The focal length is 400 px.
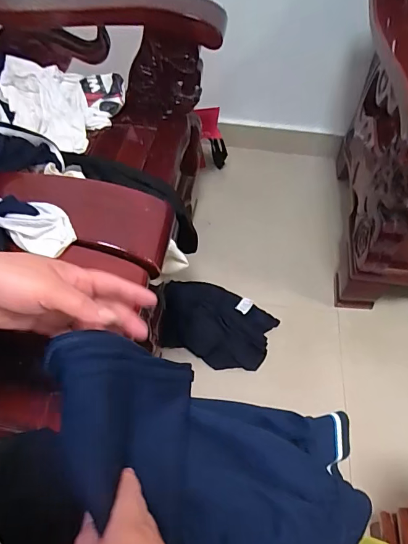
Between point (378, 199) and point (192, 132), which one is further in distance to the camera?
point (192, 132)

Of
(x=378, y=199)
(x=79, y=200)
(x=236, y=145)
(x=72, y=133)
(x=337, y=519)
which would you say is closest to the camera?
(x=337, y=519)

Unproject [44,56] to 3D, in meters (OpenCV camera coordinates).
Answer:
(-0.380, -0.499, 1.043)

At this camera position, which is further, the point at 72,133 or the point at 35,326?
the point at 72,133

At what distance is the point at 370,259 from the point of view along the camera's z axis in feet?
2.963

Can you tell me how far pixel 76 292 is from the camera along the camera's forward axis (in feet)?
1.068

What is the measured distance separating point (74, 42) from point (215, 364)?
32.38 inches

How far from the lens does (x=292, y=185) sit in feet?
4.715

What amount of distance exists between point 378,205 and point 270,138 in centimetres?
68.2

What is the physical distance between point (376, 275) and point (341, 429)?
0.614 m

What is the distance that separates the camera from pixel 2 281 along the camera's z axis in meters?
0.306

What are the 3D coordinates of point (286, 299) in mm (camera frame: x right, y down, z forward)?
(225, 86, 1067)

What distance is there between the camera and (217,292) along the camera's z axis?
1.073 metres

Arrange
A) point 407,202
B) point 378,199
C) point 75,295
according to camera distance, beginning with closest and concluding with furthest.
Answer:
point 75,295 < point 407,202 < point 378,199

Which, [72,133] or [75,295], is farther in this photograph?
[72,133]

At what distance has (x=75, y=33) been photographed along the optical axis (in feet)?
3.234

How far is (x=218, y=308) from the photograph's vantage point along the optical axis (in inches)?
41.09

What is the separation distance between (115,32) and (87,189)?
1.980ft

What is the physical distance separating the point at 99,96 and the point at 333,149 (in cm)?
79.7

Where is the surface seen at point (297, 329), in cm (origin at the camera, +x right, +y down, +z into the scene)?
(24.8, 16.2, 102.8)

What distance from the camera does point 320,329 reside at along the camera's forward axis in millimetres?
1039

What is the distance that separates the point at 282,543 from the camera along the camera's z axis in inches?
13.71

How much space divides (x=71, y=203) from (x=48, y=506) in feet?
1.110
